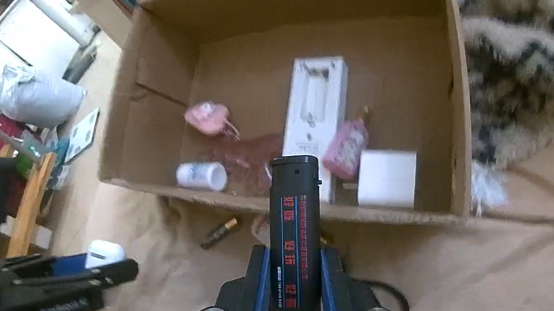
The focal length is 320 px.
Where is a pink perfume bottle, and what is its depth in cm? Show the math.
Location: (342, 157)
Opposite edges: (336, 134), (364, 149)
Span in pixels = √((364 − 336)² + (149 − 134)²) = 32 px
Real span ≈ 2.4 cm
Distance from the camera = focal length × real span / span in pixels = 320 × 2.4 / 32 = 24.0 cm
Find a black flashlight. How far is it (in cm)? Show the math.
Location: (293, 194)
Opposite edges: (269, 257), (320, 256)
Span in pixels = √((320 − 269)² + (257 − 256)²) = 51 px
Real span ≈ 1.7 cm
Distance from the camera = focal length × real span / span in pixels = 320 × 1.7 / 51 = 10.7 cm
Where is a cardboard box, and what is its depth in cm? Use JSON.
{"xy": [222, 27], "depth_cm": 30.6}
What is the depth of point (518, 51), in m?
0.172
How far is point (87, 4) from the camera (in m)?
0.702
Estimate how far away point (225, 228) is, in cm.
27.6
